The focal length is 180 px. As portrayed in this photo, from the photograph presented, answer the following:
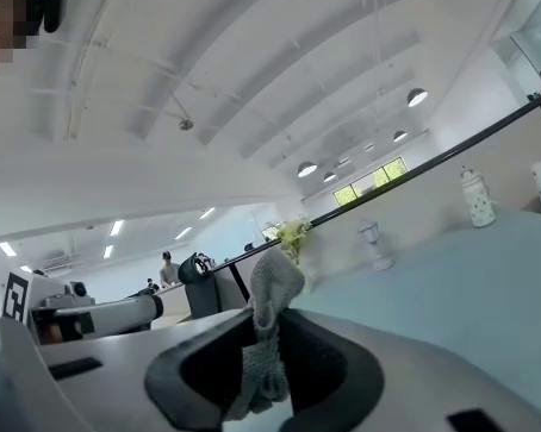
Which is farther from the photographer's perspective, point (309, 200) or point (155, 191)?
point (309, 200)

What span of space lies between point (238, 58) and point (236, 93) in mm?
732

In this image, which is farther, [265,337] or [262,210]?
[262,210]

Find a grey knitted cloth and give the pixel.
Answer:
(272, 317)

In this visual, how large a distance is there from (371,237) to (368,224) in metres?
0.045

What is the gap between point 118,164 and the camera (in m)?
2.358

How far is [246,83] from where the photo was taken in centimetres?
286.6

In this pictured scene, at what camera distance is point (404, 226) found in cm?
60.0

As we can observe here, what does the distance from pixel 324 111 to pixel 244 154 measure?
8.184ft

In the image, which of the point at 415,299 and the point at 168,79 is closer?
the point at 415,299

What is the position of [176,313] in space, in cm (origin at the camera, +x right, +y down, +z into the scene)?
(-88.9, 92.7, 147.8)

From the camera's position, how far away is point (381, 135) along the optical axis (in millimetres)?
5001

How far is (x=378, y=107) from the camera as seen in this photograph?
4.572 metres

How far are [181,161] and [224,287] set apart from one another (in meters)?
3.189

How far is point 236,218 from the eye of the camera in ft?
20.027

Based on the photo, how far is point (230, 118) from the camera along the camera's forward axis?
3360 millimetres

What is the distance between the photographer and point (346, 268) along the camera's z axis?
0.732m

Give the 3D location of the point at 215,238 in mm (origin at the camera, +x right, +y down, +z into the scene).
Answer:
(-2045, 837, 6463)
